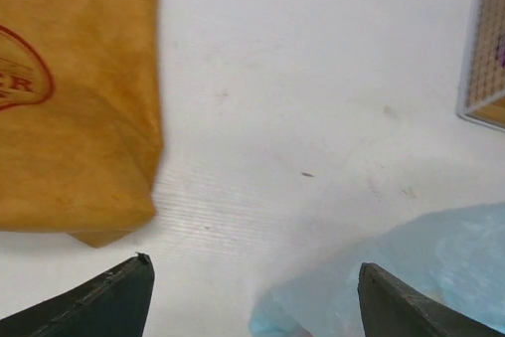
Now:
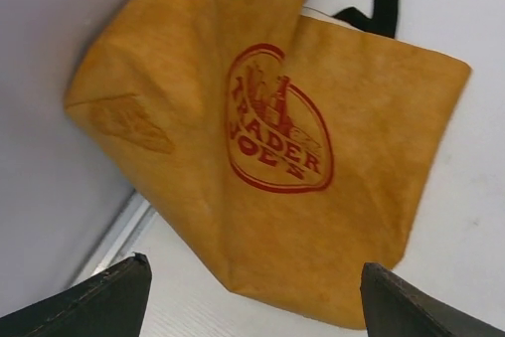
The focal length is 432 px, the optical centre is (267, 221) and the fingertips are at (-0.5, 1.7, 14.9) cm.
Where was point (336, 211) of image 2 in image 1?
[55, 117]
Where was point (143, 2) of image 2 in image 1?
out of view
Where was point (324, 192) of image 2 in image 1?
[39, 105]
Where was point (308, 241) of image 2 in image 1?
[25, 151]
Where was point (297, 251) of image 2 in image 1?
[12, 164]
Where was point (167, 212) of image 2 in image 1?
out of view
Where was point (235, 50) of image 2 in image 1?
out of view
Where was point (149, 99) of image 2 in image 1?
out of view
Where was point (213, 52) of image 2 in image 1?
out of view
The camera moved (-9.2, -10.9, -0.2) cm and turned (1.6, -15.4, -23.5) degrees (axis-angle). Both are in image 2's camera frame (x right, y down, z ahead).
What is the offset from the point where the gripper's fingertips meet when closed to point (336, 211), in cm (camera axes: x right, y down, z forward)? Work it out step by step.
Match in image 1: (55, 117)
Lens distortion: small
Without the rotation = (55, 117) rotated by (-1.6, 15.4, 23.5) degrees = (233, 89)
Parallax in y = 89 - 211 = -122 px
Pixels from centre = 89 - 221 = -132 px
Depth = (focal length · move down - pixels from centre · move ahead) / parallax = (432 · (-10.9) - (-132) · (-0.2)) / (-122) = (-4708.8 - 26.4) / (-122) = -4735.2 / (-122) = 38.8 cm
Right of the camera = (x - centre x) · depth / focal length = (336 - 267) · 38.8 / 432 = 6.2 cm
Down from the camera = (y - centre y) · depth / focal length = (211 - 221) · 38.8 / 432 = -0.9 cm
From the fingertips = (right, down, depth) - fingertips = (6.2, -0.9, 38.8) - (-0.5, 1.7, 14.9) = (6.7, -2.6, 23.9) cm
Is that point where the fingertips would close? no
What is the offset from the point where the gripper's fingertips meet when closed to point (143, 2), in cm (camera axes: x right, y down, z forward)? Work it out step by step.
Match in image 1: out of view, so can't triangulate
Depth ≈ 25.8 cm
Right of the camera ≈ -7.5 cm
Down from the camera ≈ -13.2 cm
From the fingertips = (right, down, depth) - fingertips = (-7.5, -13.2, 25.8) - (-0.5, 1.7, 14.9) = (-7.0, -14.9, 10.9) cm
Is that point where the fingertips would close? no
